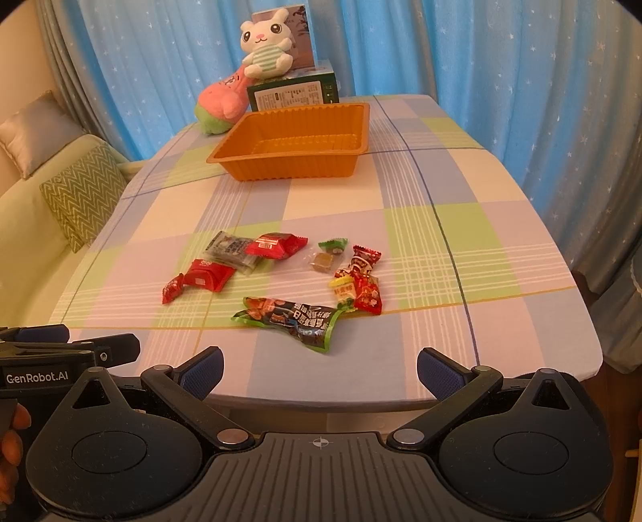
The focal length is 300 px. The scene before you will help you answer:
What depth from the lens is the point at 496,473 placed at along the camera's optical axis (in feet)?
0.131

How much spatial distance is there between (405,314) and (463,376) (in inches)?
8.28

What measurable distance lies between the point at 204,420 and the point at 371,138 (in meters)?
0.606

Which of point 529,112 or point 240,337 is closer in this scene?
point 240,337

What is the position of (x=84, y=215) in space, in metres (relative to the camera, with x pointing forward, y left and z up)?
(1.002, 1.033, 0.270)

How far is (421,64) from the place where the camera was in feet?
2.257

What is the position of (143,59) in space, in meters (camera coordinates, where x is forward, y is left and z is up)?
(0.868, 0.759, 0.936)

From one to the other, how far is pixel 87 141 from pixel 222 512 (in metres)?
1.717

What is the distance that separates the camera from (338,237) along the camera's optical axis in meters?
0.387

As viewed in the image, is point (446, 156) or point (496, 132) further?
point (496, 132)

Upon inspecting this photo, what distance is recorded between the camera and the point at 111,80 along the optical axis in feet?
3.096

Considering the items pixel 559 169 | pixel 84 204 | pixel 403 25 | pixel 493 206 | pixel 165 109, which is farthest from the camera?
pixel 165 109

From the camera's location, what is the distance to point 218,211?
470 mm

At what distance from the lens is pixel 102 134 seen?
1170mm

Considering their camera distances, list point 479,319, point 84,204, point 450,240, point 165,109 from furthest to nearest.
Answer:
point 165,109, point 84,204, point 450,240, point 479,319

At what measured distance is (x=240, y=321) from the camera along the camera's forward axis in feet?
1.041

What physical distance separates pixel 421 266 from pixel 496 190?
0.223 meters

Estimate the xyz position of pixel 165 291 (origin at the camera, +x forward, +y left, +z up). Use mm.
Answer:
(350, 198, -18)

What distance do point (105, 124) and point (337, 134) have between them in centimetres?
139.3

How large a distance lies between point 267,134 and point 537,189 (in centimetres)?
101.6

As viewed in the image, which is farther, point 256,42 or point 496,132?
point 496,132

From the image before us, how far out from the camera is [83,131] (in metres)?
1.097

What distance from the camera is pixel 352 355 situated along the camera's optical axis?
279 mm
